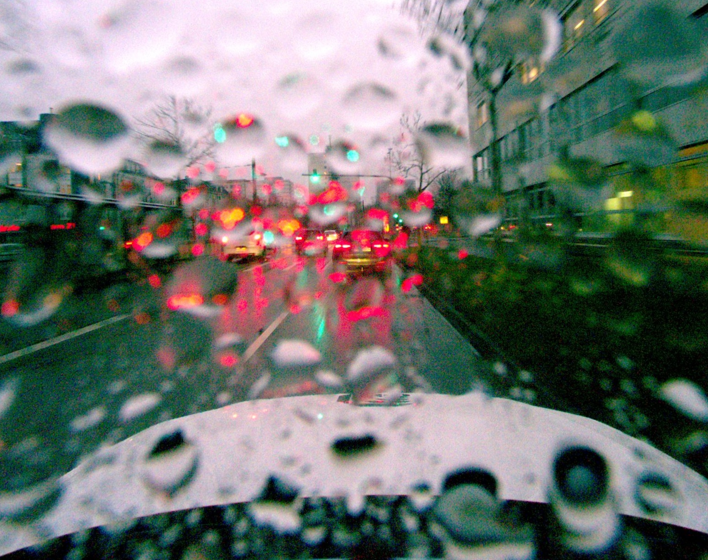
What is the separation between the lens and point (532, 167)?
2357 centimetres

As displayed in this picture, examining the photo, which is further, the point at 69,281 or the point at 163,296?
the point at 69,281

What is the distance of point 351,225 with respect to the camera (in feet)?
43.1

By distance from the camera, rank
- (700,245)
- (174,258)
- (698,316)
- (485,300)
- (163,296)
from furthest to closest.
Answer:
(174,258)
(700,245)
(163,296)
(485,300)
(698,316)

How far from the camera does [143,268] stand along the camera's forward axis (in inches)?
685

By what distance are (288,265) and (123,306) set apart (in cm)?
957

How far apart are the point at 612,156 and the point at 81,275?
18430 mm

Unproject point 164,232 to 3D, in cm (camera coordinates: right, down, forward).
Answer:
(-833, -211, 1983)

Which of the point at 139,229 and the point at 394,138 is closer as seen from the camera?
the point at 139,229

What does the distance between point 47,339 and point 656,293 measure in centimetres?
870

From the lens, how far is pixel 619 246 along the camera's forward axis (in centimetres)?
1598

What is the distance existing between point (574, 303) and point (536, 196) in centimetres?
1951

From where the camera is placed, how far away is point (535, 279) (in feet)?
28.7

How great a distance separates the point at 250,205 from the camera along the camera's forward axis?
110 feet

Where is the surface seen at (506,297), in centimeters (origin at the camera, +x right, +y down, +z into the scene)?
(265, 27, 772)

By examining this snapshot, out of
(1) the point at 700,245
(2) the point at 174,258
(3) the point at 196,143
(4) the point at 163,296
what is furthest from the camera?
(3) the point at 196,143

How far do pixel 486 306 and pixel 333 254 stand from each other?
21.8 ft

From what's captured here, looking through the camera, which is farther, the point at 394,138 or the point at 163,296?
the point at 394,138

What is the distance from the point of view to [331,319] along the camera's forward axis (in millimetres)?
13278

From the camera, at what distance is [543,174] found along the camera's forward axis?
72.8 feet

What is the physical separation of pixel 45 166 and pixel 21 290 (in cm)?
6521

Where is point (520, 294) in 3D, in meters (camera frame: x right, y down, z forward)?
(2.89, 0.22, 7.71)

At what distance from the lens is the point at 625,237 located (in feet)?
52.9
